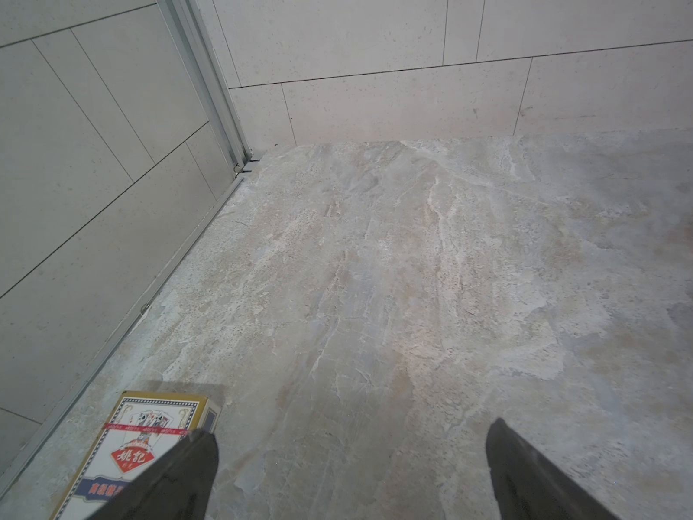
Query: Calculate the distance from point (544, 61) to point (45, 147). (in mm) Just the number.
Result: 488
Query: Tell me the distance from the viewpoint to point (45, 147). (in mm) Just the number.
Result: 240
Query: Report the depth value at point (544, 61). (in mm) Just the number.
Result: 332
Query: distance camera point (553, 354)
(in mm) Just the number.
Result: 172
